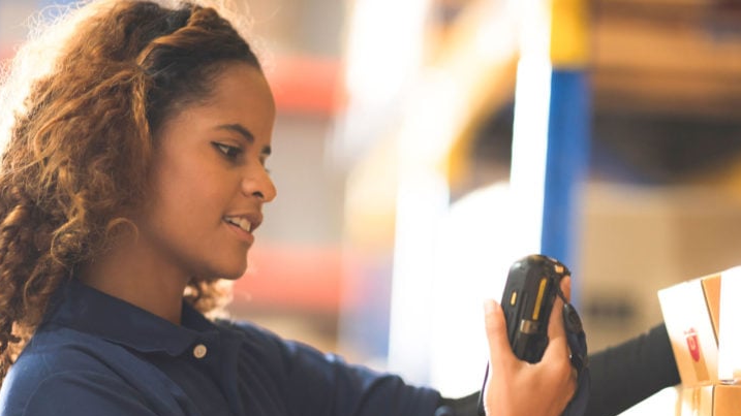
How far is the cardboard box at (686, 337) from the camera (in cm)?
168.1
